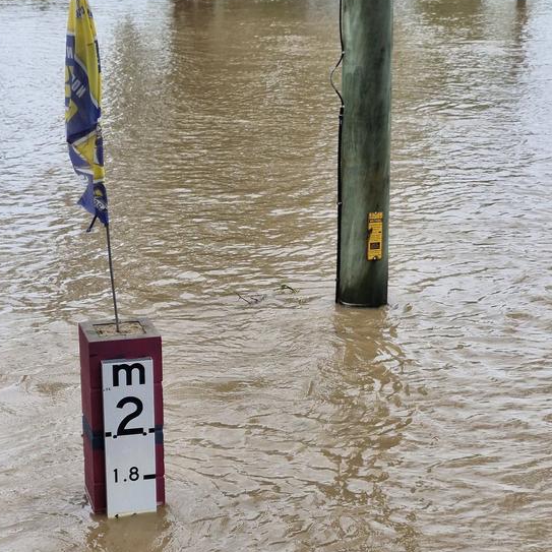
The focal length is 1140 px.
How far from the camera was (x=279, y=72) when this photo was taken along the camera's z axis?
697 inches

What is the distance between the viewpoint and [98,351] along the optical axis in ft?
14.8

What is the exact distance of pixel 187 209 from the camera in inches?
391

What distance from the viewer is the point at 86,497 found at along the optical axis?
4.95m

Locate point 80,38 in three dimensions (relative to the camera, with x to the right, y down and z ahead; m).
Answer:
(-0.77, -0.94, 4.49)

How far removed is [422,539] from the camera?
4.67 metres

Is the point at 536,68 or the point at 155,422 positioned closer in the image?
the point at 155,422

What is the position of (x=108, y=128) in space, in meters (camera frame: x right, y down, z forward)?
(-2.00, -1.76, 13.59)

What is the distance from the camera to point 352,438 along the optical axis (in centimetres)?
561

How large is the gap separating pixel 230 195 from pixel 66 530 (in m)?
5.98

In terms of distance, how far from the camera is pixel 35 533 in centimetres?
468

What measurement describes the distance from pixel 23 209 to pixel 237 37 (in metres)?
13.3

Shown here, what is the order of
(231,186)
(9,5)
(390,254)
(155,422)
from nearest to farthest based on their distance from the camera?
(155,422), (390,254), (231,186), (9,5)

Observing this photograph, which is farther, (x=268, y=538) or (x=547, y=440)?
(x=547, y=440)

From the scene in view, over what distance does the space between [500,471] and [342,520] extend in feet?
2.90

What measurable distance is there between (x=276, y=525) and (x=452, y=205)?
572cm

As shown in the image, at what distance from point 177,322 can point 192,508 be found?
7.96 feet

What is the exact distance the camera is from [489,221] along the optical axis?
9.54 m

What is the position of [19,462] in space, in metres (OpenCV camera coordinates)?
(-1.20, 0.87, 5.31)

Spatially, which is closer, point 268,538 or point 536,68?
point 268,538

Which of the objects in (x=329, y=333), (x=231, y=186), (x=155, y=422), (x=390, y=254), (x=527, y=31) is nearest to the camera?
(x=155, y=422)

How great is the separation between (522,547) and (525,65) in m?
14.6

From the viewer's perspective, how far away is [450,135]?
13.1m
